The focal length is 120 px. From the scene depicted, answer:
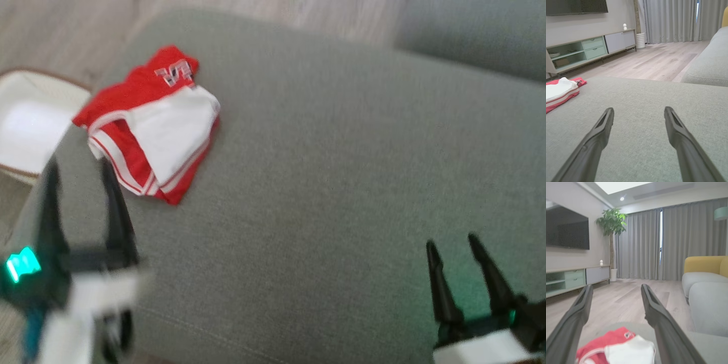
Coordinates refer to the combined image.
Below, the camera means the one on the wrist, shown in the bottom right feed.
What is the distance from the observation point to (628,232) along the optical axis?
12.900 ft

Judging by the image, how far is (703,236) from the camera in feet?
11.124

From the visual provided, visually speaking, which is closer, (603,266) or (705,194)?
(603,266)

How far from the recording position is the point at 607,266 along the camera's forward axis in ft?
9.768

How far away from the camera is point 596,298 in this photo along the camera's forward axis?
197.7cm

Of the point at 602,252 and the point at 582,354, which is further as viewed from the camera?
the point at 602,252

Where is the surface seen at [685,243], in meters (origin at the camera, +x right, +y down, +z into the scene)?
(1.260, -0.770, 3.517)

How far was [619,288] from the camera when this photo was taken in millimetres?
2666

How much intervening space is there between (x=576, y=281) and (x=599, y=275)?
2.216 feet

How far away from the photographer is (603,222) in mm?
3096

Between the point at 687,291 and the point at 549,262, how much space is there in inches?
85.72

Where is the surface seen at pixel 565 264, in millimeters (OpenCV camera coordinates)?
(-1351, -176, 2171)

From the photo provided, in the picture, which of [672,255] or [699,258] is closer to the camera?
[699,258]

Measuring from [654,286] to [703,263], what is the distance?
1052mm

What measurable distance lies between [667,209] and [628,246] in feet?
4.856

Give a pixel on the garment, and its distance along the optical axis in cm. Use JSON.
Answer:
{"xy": [616, 349], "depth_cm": 29.2}

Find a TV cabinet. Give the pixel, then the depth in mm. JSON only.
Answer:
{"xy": [555, 281], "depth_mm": 1637}

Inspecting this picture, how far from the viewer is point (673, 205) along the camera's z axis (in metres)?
3.481

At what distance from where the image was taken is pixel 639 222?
381.7 cm
